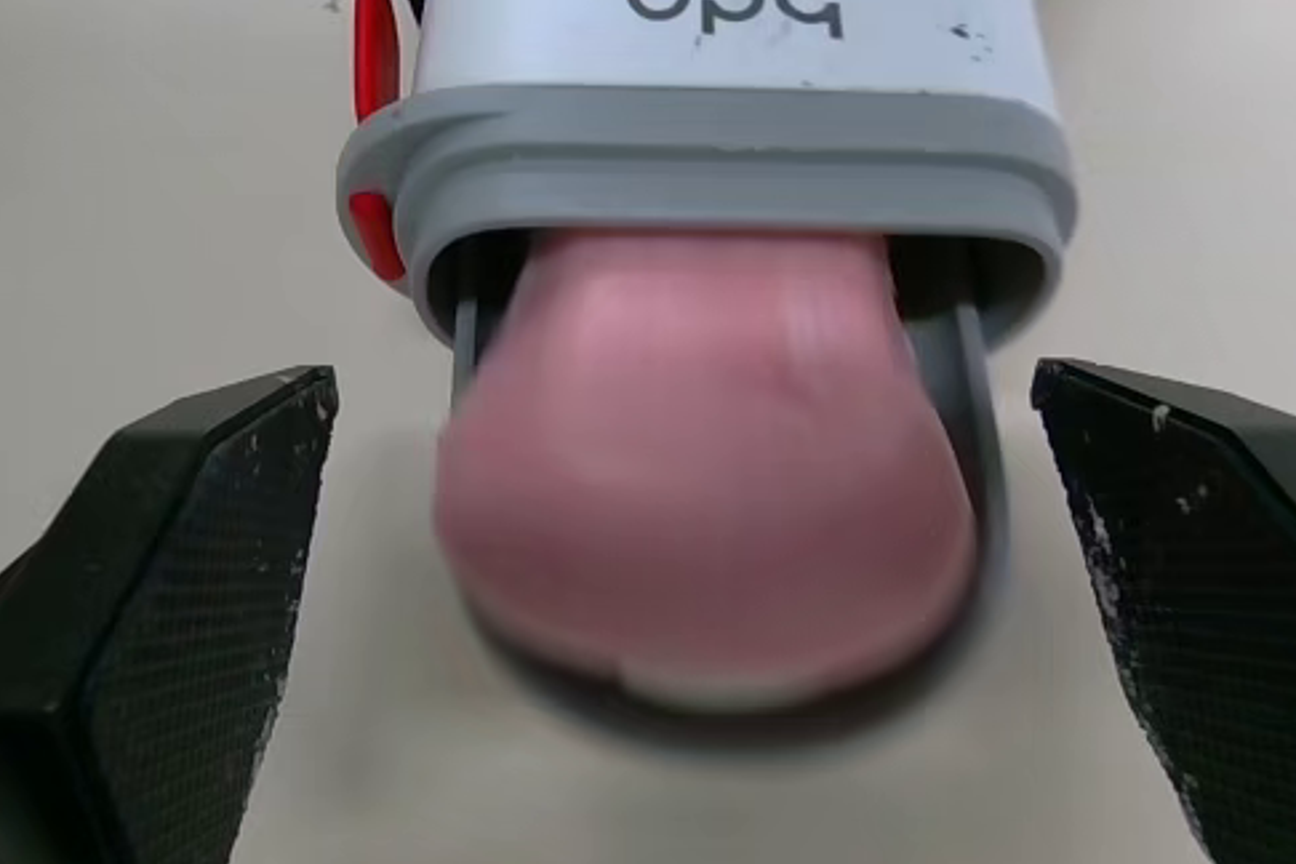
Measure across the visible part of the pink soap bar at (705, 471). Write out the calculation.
True size ~ 4.2 cm
Opposite edges: (705, 236), (705, 705)
Apparent size = 705 - 236 = 469 px
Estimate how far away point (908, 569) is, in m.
0.081
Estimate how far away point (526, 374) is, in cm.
8.7
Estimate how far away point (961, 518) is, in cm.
8.4
